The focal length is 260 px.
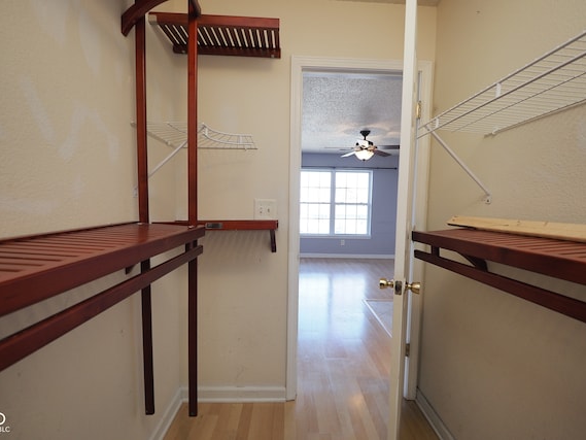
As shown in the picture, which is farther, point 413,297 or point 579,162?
point 413,297

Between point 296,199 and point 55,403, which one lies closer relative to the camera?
point 55,403

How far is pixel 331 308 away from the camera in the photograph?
3171 mm

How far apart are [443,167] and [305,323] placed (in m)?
2.06

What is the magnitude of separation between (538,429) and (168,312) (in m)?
1.66

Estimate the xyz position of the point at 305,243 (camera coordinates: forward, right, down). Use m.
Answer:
(6.00, 0.30, 0.55)

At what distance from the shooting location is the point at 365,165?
584cm

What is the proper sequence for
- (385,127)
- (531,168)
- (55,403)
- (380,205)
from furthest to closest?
1. (380,205)
2. (385,127)
3. (531,168)
4. (55,403)

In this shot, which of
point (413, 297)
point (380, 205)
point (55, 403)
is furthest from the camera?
point (380, 205)

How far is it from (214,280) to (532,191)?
1.58 meters

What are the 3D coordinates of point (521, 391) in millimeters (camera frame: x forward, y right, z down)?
(947, 853, 637)

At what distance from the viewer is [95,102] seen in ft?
2.82

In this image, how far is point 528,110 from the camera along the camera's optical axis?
0.91m

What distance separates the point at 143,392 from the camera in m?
1.18

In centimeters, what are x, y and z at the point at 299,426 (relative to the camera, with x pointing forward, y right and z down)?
(144, 4, 116)

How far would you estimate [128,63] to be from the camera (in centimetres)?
102

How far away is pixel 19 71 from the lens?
0.62 m

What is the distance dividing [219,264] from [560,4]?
180 centimetres

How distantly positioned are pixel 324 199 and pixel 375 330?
379cm

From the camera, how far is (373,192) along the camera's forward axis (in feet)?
19.3

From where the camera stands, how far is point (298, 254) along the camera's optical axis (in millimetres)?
1623

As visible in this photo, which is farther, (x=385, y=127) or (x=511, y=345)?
(x=385, y=127)

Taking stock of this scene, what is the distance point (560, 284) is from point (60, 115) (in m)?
1.60
